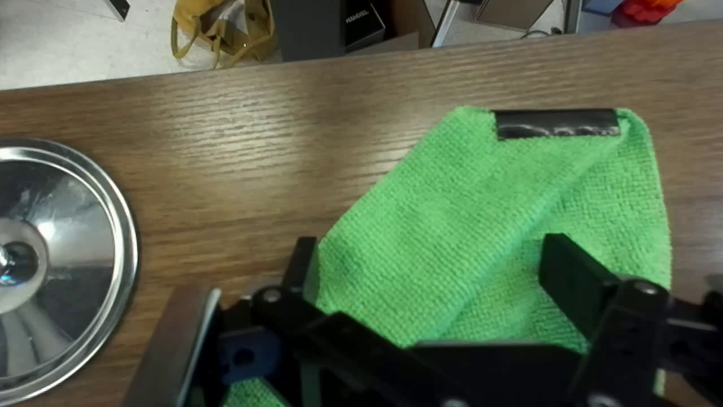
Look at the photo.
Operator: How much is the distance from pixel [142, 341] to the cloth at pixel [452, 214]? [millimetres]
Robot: 132
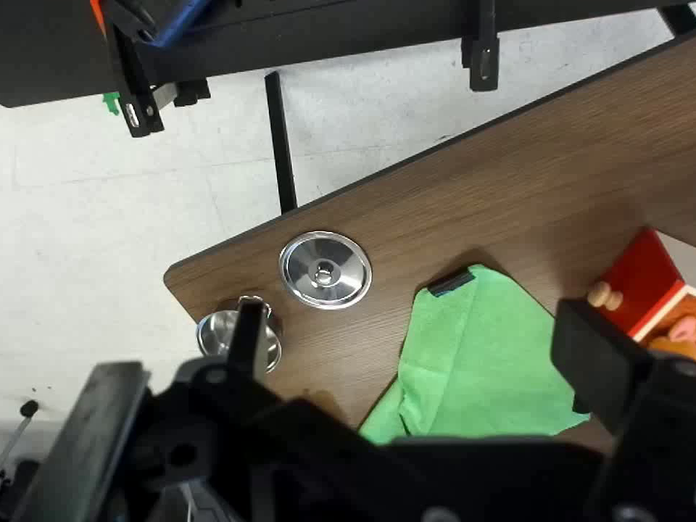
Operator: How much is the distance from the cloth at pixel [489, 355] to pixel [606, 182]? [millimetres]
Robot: 224
